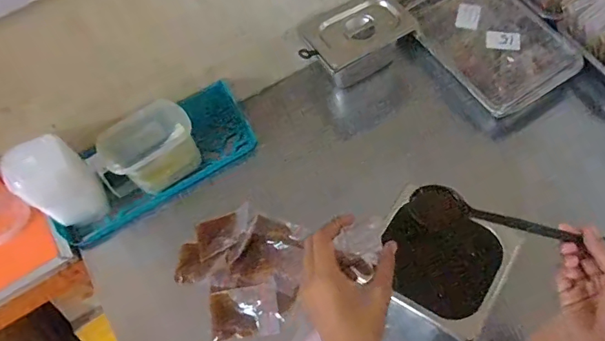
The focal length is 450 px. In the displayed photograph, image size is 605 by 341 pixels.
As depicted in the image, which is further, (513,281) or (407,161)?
(407,161)

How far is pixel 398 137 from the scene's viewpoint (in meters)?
0.862

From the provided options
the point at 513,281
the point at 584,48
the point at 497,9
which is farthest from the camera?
the point at 497,9

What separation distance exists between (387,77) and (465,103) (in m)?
0.150

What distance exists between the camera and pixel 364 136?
86.9 centimetres

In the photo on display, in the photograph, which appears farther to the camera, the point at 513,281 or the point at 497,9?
the point at 497,9

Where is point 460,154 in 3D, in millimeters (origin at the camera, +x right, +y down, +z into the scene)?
(301, -31, 829)

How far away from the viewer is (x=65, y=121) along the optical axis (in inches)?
28.34

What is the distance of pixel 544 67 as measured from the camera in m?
0.764

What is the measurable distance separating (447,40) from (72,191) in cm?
65.8

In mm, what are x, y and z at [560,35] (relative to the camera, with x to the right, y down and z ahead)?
(467, -245, 777)

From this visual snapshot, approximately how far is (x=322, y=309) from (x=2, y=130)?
516 millimetres

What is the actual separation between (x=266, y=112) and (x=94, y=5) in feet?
0.993

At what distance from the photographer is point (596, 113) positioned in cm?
78.5

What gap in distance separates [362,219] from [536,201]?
0.326m

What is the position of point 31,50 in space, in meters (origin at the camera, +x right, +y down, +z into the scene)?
(-0.330, -0.147, 0.623)

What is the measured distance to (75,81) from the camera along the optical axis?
68.8 cm

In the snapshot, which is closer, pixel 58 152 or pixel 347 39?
pixel 58 152

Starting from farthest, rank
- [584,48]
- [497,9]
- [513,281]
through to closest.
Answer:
1. [497,9]
2. [584,48]
3. [513,281]

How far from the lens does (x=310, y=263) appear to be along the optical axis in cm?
42.6

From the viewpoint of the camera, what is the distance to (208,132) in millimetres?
790

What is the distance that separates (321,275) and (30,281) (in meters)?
0.947

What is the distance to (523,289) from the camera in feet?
2.078
